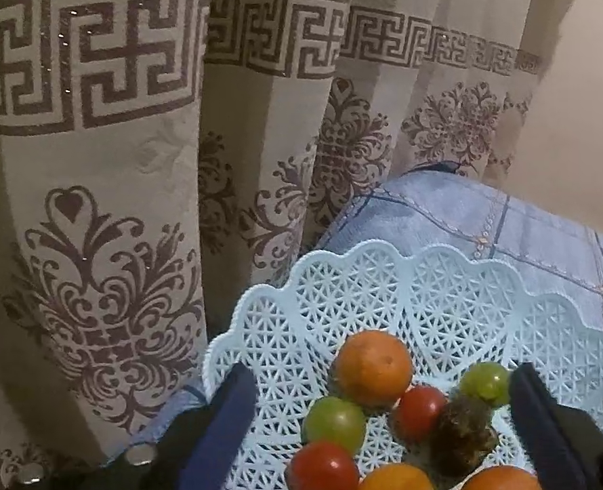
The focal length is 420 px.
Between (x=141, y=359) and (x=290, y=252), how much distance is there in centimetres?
12.9

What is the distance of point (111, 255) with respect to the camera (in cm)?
15.1

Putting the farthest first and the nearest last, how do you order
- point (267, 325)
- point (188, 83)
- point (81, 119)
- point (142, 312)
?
point (267, 325) > point (142, 312) > point (188, 83) > point (81, 119)

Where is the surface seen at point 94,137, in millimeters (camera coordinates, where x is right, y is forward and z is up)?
(-71, 125, 36)

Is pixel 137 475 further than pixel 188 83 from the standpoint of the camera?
No

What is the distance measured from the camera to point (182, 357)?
203 mm

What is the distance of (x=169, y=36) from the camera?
12.4 cm

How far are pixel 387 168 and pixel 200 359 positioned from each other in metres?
0.275

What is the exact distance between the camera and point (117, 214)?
0.145 metres

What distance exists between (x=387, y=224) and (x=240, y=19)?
0.203 meters

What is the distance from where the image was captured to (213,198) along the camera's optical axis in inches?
11.14

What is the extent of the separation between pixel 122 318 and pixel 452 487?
166 mm

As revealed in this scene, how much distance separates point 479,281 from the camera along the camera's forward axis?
0.232m

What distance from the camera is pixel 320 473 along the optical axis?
143 millimetres

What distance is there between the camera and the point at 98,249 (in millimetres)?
146

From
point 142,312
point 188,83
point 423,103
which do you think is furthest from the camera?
point 423,103

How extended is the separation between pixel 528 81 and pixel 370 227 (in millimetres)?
817

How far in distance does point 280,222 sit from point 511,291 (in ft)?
0.481

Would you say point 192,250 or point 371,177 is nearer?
point 192,250

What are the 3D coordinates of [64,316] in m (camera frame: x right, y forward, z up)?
(-0.103, 0.156, -0.028)

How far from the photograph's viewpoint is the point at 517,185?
1.011 m

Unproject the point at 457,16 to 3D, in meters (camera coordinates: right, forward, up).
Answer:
(0.189, 0.459, 0.303)
